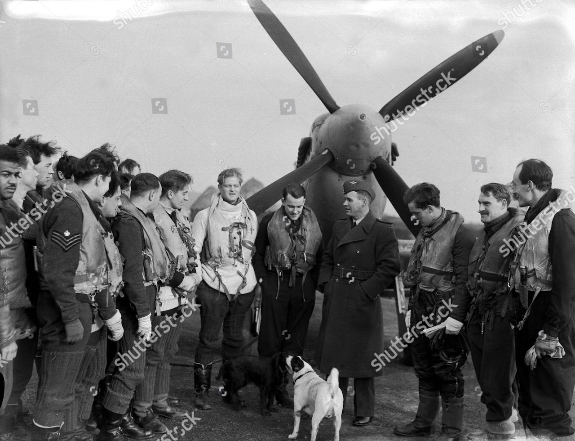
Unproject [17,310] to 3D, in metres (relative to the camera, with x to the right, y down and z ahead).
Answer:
(-1.49, 0.50, 2.95)

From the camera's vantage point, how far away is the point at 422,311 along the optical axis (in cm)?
394

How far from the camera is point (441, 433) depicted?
3.84 meters

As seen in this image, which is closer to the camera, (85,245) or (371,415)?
(85,245)

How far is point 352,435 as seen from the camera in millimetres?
3883

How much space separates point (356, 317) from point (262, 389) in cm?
94

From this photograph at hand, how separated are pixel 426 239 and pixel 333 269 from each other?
0.80 metres

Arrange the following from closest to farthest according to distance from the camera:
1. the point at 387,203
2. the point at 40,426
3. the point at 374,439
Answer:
the point at 40,426, the point at 374,439, the point at 387,203

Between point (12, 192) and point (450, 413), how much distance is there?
10.4 feet

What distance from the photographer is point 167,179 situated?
406 cm

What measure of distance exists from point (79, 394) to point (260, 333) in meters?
1.89

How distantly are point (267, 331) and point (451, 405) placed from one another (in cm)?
164

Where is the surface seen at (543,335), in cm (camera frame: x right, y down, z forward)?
(149, 67, 311)

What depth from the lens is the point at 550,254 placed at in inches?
126

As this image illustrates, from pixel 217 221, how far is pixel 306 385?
1.57 metres

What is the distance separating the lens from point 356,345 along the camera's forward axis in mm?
4156

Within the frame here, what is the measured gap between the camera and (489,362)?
3553mm

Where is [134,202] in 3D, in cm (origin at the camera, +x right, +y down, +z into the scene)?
(-103, -12, 360)

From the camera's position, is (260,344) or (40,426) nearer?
(40,426)

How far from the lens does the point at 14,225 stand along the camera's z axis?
9.43ft

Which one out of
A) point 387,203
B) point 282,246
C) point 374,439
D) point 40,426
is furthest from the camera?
point 387,203

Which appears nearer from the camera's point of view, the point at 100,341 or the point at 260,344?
the point at 100,341

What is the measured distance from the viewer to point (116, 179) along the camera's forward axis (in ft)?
11.0
